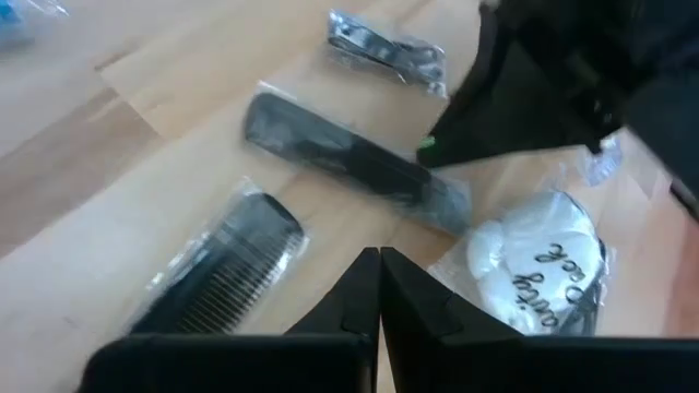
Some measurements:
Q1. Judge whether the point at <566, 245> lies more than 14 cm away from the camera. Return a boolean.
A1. True

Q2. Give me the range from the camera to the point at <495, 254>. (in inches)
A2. Its depth is about 6.6 in.

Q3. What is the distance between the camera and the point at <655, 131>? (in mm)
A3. 92 mm.

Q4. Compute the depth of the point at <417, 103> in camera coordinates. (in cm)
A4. The camera is 20.8 cm from the point at <417, 103>.

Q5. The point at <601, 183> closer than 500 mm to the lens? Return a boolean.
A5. True

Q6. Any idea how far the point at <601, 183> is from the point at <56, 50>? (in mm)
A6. Around 340 mm.

